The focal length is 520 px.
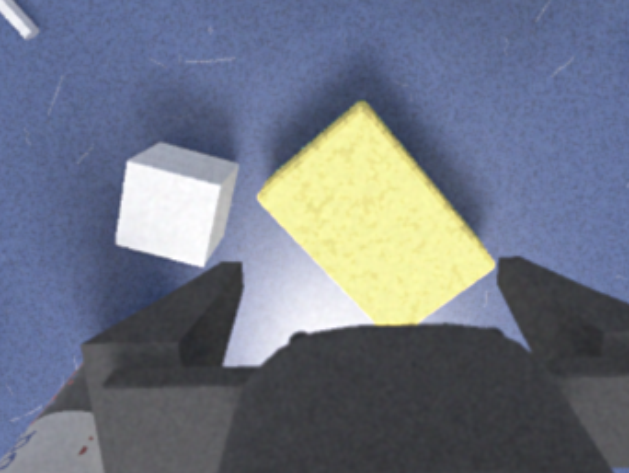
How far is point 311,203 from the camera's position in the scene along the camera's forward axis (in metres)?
0.215

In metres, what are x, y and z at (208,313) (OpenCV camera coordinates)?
(-0.024, 0.018, 0.123)

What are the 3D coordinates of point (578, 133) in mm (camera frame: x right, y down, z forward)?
(119, -46, 223)

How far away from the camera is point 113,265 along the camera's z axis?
264 millimetres

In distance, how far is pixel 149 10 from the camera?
0.716 feet

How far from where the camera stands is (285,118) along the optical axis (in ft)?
0.757

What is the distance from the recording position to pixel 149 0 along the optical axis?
0.217 metres

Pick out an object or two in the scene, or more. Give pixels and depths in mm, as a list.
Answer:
- block (175, 203): 210 mm
- sponge (376, 219): 215 mm

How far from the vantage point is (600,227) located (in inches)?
9.39

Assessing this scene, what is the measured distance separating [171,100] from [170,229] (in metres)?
0.060

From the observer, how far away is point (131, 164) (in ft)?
0.675

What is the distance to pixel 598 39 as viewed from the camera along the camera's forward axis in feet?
0.683
